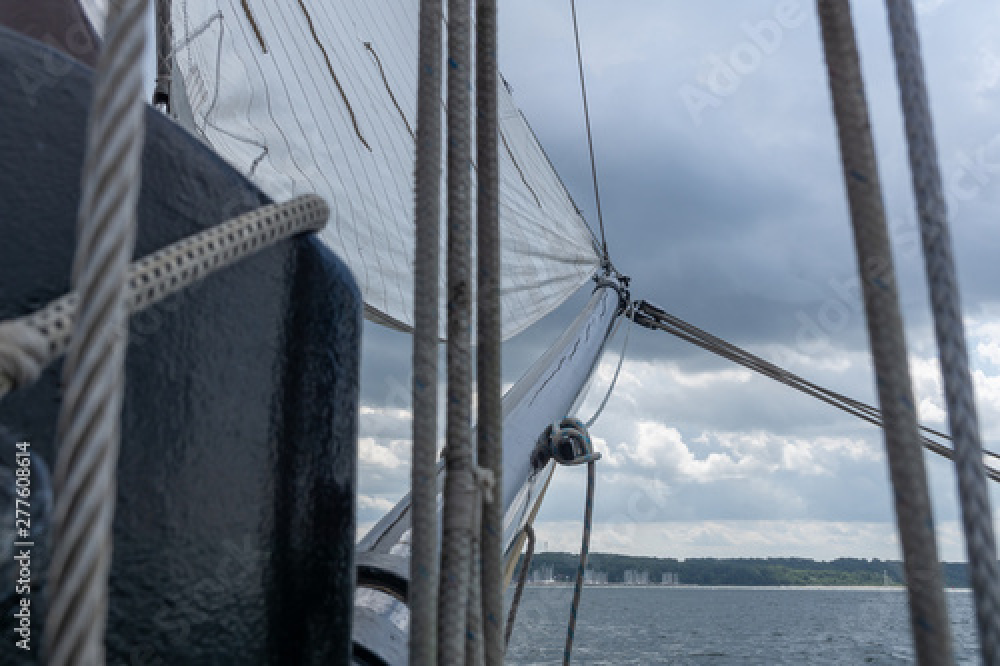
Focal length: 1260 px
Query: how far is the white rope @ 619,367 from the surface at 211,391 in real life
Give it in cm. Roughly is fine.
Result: 262
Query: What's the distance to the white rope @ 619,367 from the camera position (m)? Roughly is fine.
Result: 4.62
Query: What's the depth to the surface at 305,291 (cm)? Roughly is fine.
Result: 226
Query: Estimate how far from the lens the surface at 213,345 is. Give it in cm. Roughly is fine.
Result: 218
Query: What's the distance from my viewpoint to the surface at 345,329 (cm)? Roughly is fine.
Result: 230
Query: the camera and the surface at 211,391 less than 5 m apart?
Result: Yes.
